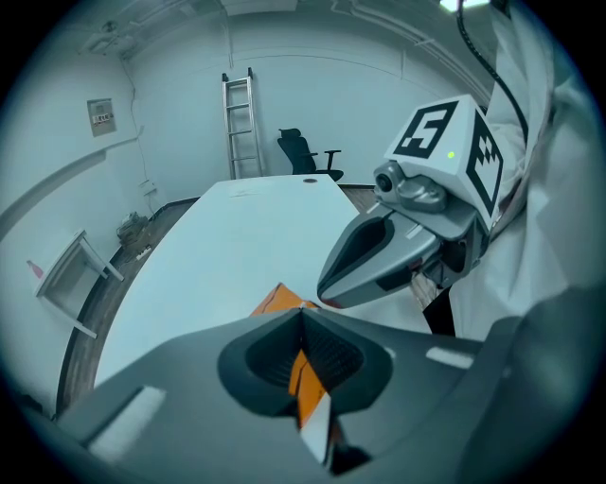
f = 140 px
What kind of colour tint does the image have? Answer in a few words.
A cool, bluish-green tint
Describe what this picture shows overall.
A wide fisheye view looks over a long white table in a plain room, with a dark office chair and a ladder by the far wall. In the foreground, grey gripper jaws are around something orange and white. On the right is another grey gripper with a white cube carrying black square markers.
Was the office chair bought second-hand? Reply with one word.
Unknown
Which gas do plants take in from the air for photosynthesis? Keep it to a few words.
Carbon dioxide
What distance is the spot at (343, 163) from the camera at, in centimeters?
193.0
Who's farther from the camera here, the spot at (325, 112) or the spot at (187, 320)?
spot at (325, 112)
